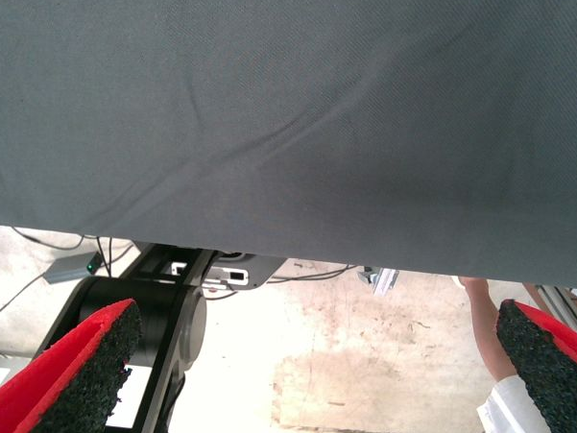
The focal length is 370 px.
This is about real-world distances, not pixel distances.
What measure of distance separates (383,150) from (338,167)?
0.079ft

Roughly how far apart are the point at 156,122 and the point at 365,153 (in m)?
0.105

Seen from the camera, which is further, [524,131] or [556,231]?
[556,231]

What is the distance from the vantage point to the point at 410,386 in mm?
1992

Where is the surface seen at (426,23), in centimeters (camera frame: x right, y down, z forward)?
(5.7, -7.9, 15.3)

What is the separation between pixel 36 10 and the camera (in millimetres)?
158

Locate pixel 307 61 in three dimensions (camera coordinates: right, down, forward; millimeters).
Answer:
(8, -68, 164)

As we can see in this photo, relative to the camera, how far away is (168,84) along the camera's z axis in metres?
0.173

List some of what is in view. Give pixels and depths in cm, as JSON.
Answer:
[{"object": "mat", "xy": [285, 114], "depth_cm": 17.8}, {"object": "black stand", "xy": [160, 326], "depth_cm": 48.6}, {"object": "pale floor", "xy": [361, 363], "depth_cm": 189.2}]

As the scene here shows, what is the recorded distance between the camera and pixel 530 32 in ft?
0.502

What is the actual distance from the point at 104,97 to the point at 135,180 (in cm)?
4.6

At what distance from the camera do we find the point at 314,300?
163.3 centimetres

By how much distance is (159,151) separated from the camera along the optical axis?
193 millimetres

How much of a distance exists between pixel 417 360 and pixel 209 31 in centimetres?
200.1

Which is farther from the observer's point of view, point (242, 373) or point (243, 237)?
point (242, 373)

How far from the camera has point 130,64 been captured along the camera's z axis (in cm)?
16.9

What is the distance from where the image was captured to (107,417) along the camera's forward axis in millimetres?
77

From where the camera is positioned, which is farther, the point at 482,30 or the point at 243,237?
the point at 243,237
